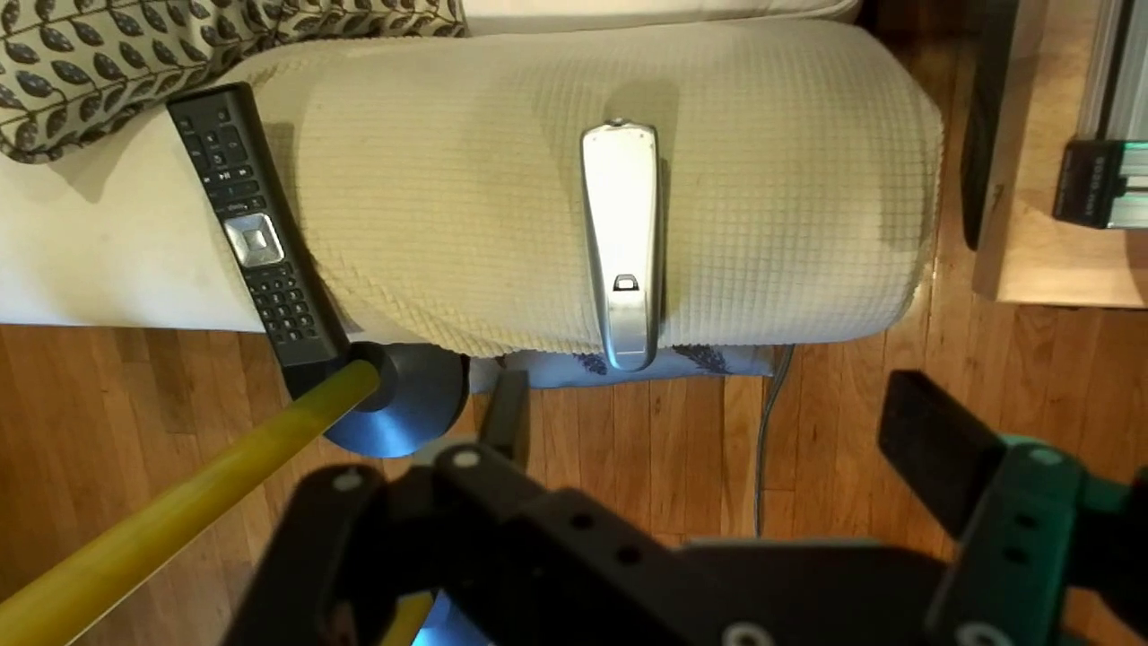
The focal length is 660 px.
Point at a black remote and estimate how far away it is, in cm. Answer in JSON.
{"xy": [213, 113], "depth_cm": 40.0}
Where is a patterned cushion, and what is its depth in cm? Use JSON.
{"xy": [101, 56], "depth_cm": 43.0}
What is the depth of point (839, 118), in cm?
41.4
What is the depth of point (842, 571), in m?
0.091
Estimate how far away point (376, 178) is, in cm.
43.8
